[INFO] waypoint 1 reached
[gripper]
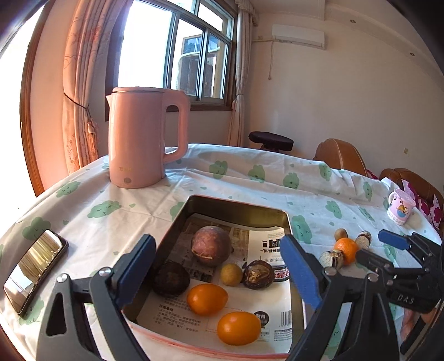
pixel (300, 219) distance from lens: 29 centimetres.
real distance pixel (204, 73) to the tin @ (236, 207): 185 centimetres.
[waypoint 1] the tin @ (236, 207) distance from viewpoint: 25 centimetres.
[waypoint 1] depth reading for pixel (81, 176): 30 centimetres.
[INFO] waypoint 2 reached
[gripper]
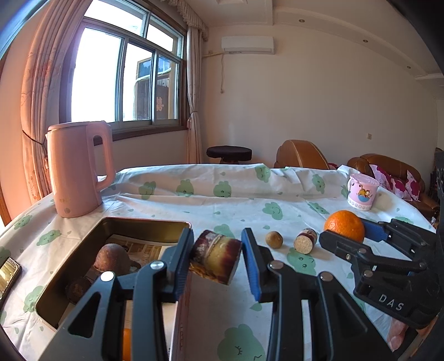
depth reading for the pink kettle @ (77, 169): 28 centimetres.
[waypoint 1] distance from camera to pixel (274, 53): 182 centimetres.
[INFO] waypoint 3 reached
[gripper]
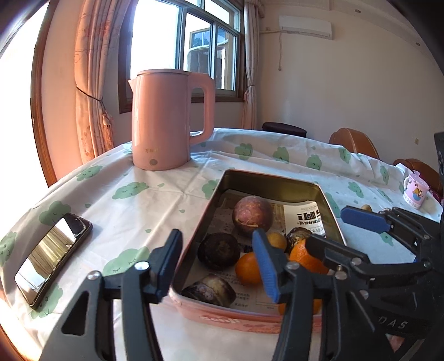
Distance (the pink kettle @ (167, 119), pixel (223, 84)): 199 centimetres.
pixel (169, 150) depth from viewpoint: 34 centimetres.
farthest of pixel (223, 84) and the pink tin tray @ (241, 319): Pixel (223, 84).
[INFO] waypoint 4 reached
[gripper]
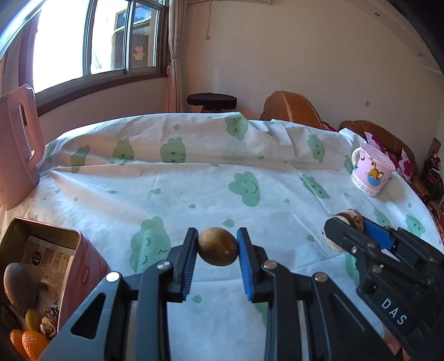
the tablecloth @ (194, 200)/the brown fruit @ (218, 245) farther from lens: The tablecloth.
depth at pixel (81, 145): 24 centimetres.
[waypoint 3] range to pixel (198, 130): 155 centimetres.
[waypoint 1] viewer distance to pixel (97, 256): 17 centimetres.
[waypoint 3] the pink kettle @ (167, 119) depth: 31 centimetres.
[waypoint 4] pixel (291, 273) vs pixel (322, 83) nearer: Pixel (291, 273).
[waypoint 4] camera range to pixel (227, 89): 206 centimetres.
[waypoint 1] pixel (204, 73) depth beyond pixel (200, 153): 111 centimetres.
